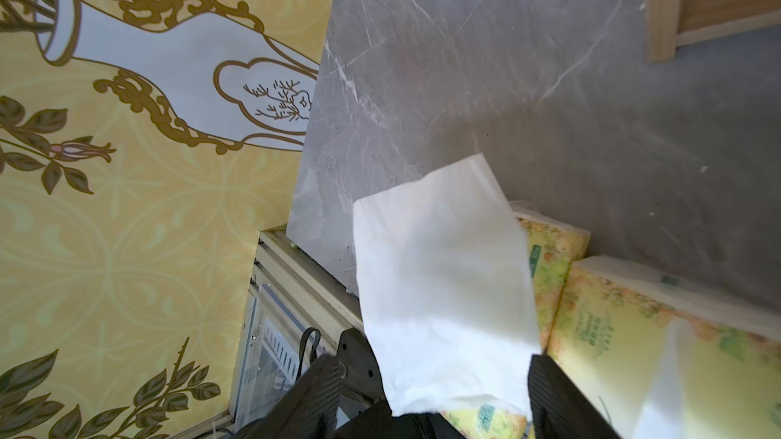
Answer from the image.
When the pale yellow tissue pack @ (761, 369) and the white tissue sheet @ (451, 332) are compared by distance to the fingertips, the closer is the white tissue sheet.
